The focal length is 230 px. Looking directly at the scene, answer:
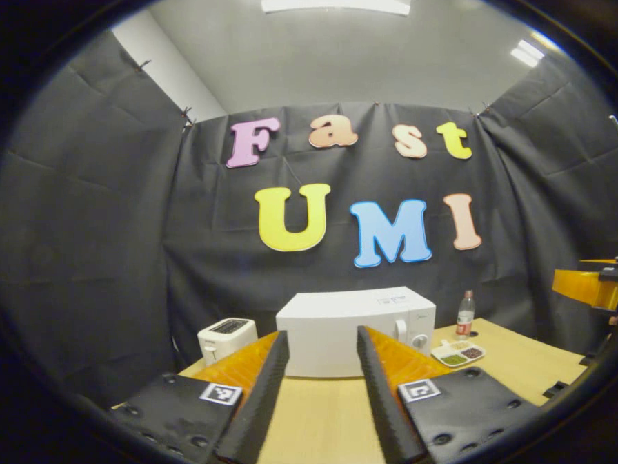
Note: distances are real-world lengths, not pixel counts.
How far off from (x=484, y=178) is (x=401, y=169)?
22.05 inches

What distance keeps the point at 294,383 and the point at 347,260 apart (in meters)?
0.601

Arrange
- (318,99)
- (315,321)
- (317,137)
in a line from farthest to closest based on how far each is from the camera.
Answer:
1. (318,99)
2. (317,137)
3. (315,321)

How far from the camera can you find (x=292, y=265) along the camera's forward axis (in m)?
0.942

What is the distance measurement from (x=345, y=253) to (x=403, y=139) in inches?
31.21

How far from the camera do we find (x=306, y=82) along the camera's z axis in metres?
2.068

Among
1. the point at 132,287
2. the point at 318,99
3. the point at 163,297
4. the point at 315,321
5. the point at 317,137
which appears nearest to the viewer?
the point at 315,321

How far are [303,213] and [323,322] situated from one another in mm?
594

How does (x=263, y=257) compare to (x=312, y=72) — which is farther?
(x=312, y=72)

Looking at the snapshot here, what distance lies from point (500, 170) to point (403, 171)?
701mm

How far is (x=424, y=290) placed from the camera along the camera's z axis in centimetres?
85.8

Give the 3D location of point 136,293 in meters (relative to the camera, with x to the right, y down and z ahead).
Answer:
(-0.769, 0.312, 0.718)

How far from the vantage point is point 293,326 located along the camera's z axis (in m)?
0.532

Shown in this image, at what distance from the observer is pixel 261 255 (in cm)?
95.6

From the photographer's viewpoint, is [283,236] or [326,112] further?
[326,112]

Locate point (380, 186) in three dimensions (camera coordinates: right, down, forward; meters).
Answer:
(0.340, -0.245, 0.995)

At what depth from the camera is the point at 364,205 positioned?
97.5 cm

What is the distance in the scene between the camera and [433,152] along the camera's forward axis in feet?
3.338

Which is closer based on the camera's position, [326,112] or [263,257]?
[263,257]

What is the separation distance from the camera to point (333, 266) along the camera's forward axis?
92.9cm

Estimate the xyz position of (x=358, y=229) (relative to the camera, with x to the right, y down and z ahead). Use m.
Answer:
(0.217, -0.012, 0.954)

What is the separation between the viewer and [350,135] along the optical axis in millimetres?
1079

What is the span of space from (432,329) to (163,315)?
3.721 ft
